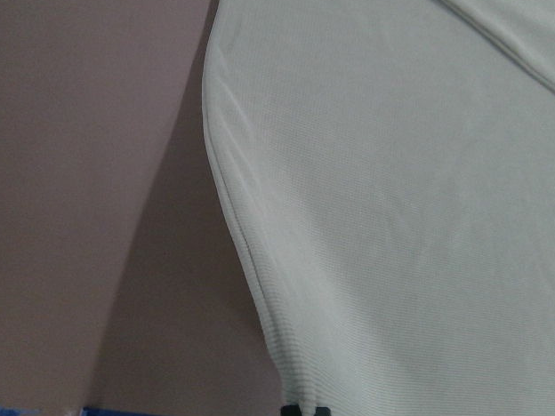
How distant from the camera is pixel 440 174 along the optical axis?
1.103 ft

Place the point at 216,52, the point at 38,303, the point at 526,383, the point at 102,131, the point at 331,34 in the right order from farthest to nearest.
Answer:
the point at 526,383, the point at 331,34, the point at 216,52, the point at 102,131, the point at 38,303

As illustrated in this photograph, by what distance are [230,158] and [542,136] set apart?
30.1cm

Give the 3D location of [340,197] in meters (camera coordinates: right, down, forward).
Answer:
(0.046, -0.007, 0.301)

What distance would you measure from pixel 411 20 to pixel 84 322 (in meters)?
0.333

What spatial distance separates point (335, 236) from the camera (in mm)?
296

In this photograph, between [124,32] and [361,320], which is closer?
[124,32]

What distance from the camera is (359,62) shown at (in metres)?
0.322

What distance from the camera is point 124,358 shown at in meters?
0.241

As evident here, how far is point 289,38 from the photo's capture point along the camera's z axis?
30.3 cm

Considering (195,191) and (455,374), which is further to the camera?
(455,374)

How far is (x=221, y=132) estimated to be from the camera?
0.276 m

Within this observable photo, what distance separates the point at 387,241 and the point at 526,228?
0.476 ft

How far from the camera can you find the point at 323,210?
29.5cm

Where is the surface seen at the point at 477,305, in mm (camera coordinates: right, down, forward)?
(161, 79, 334)

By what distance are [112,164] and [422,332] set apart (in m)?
0.249

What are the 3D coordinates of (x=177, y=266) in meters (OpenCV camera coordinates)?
(-0.062, 0.036, 0.258)

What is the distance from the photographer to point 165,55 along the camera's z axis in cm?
27.2

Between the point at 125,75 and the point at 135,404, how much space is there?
0.200 meters

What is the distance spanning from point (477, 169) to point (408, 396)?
7.57 inches

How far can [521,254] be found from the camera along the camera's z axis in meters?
0.357

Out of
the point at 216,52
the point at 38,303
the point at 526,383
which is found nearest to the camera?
the point at 38,303

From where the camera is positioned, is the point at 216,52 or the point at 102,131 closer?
the point at 102,131
